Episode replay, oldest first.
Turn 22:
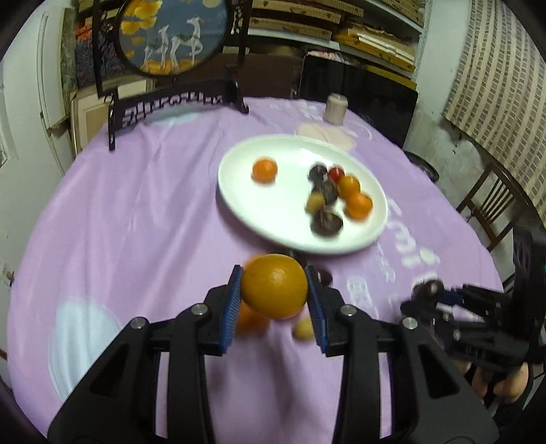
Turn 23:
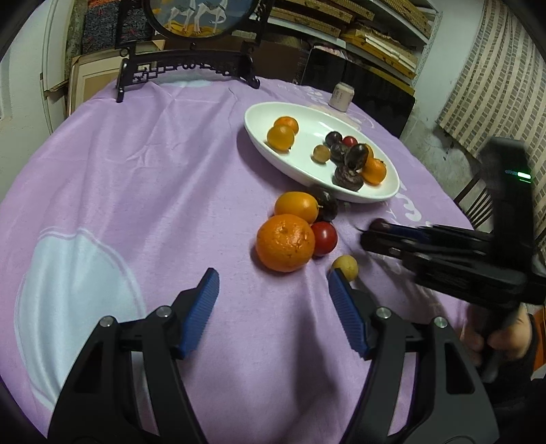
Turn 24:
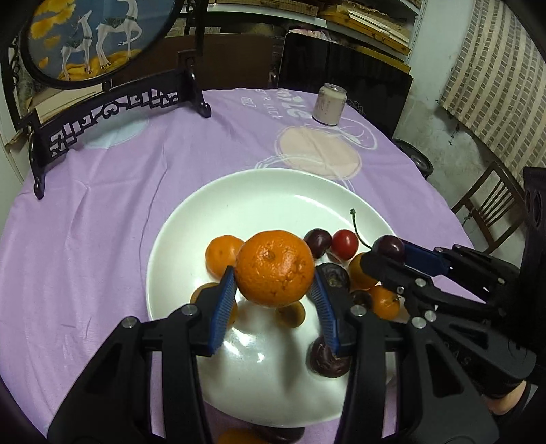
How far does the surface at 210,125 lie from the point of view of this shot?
about 35.5 centimeters
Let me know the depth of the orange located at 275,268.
about 10.0 centimeters
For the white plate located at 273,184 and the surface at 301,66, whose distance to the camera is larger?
the surface at 301,66
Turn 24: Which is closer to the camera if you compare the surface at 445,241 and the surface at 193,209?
the surface at 193,209
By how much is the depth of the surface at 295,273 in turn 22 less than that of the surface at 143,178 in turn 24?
13.9 centimeters
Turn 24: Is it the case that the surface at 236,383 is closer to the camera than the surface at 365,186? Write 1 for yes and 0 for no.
1
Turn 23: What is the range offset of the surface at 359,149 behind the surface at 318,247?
about 8.7 centimeters
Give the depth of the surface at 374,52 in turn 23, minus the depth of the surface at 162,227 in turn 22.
73.2 centimeters
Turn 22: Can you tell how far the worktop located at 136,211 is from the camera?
about 24.6 centimeters
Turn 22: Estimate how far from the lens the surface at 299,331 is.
about 16.5 centimeters
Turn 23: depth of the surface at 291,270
about 15.2 centimeters
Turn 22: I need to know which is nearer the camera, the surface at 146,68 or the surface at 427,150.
the surface at 146,68
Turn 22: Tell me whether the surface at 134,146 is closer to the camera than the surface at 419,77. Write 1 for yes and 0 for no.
1
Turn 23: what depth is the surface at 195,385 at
about 8.9 centimeters
